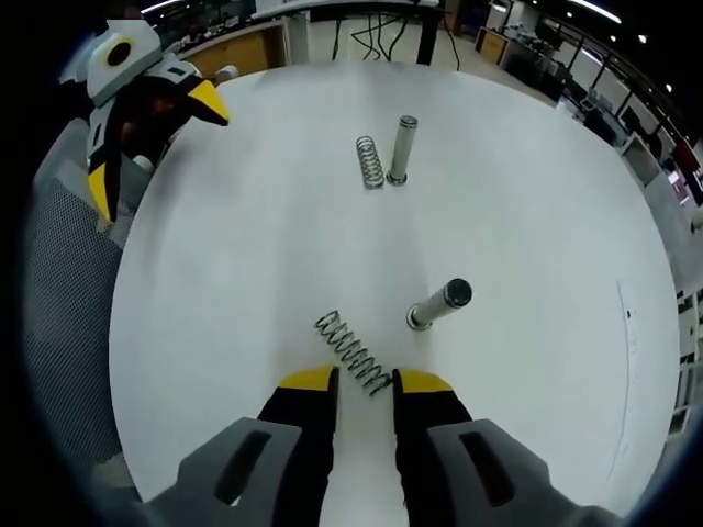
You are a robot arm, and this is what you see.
less depth (the spot at pixel (242, 195) vs the spot at pixel (317, 337)) = spot at pixel (317, 337)
3D distance between the spot at pixel (242, 195) and the spot at pixel (367, 336) (metres) = 0.146
depth of the spot at pixel (376, 356) (metres) = 0.127
the spot at pixel (332, 336) to the spot at pixel (317, 337) dist (metres) = 0.008
the spot at pixel (533, 265) depth value (metres) = 0.153
the spot at pixel (533, 265) ↔ the spot at pixel (376, 356) distance (metres) = 0.145
nearer the camera, the spot at pixel (326, 133) or the spot at pixel (332, 336) = spot at pixel (332, 336)
